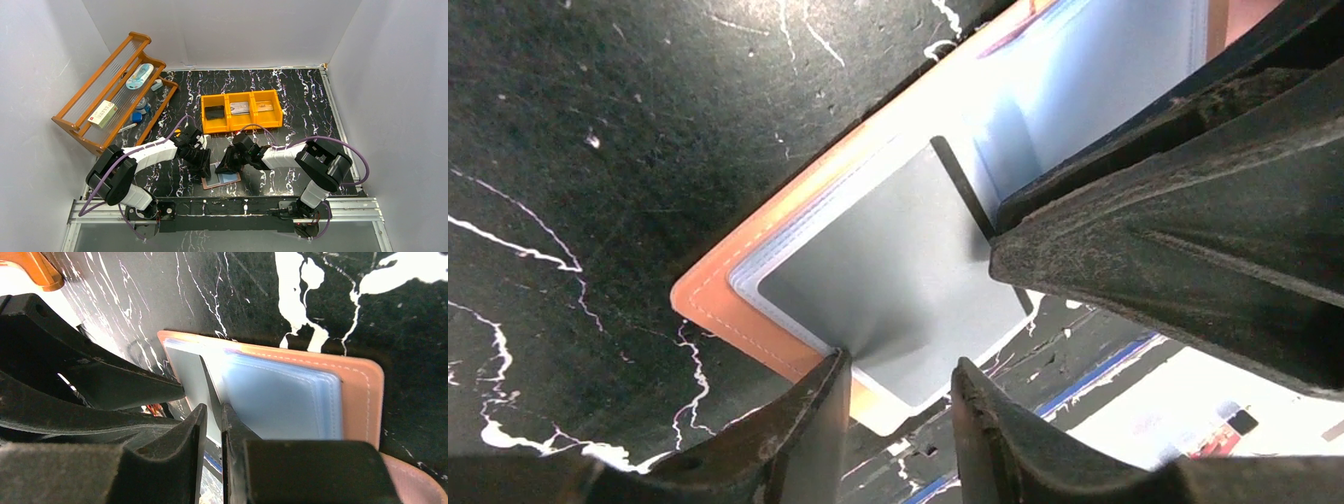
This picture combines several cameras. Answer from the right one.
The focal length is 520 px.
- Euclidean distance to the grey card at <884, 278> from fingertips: 2.5 centimeters
